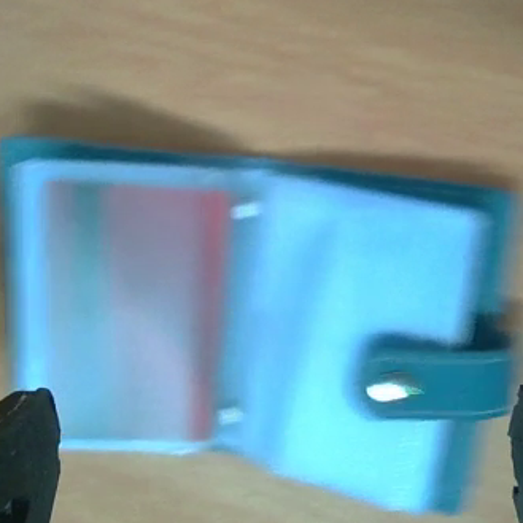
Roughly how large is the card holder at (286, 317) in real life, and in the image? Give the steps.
Physical size ≈ 15.0 cm
Edges: (9, 293), (513, 357)
Apparent size = √((513 − 9)² + (357 − 293)²) = 508 px
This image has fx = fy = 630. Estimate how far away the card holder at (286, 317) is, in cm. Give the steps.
Distance = focal length × physical size ÷ apparent size = 630 × 15.0 ÷ 508 = 18.6 cm
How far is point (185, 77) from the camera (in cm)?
19.3
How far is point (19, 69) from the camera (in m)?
0.206
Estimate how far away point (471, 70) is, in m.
0.173
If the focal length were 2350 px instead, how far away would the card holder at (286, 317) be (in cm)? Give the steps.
Distance = focal length × physical size ÷ apparent size = 2350 × 15.0 ÷ 508 = 69.4 cm
